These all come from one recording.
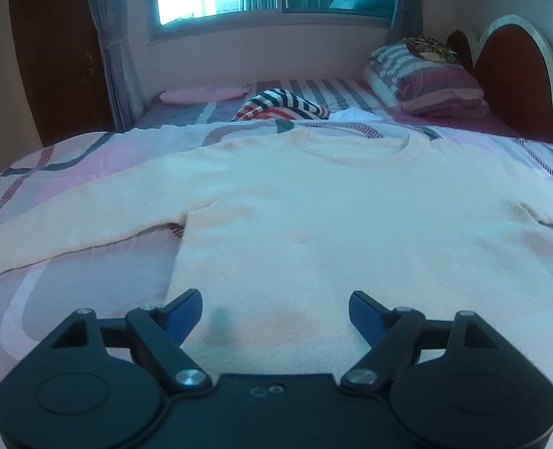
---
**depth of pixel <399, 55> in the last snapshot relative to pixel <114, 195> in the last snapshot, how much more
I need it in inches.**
approximately 37.0 in

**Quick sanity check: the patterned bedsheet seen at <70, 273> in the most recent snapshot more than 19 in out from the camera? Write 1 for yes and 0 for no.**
0

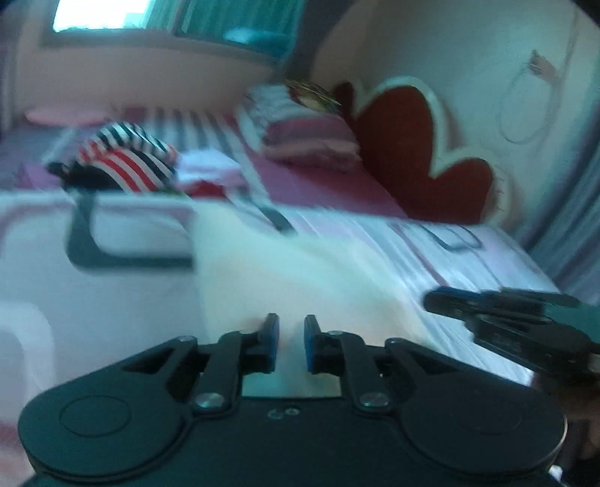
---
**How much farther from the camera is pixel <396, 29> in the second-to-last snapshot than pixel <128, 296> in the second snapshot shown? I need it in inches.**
47.9 in

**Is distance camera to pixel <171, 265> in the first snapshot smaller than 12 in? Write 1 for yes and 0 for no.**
1

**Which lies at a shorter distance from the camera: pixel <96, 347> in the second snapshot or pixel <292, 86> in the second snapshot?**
pixel <96, 347> in the second snapshot

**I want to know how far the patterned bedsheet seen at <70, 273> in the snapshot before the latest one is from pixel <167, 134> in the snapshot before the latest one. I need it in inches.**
approximately 11.1 in

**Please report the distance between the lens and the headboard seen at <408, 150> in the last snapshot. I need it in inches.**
approximately 46.5 in

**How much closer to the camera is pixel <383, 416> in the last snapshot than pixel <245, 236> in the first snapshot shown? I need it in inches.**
7.0 in

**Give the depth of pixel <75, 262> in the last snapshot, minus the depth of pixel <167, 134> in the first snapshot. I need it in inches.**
-9.7 in

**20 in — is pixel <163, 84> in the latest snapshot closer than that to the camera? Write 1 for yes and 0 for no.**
0

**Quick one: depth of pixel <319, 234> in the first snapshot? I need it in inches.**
approximately 9.0 in

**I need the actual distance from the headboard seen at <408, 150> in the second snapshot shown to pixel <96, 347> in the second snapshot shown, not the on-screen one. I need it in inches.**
approximately 53.4 in

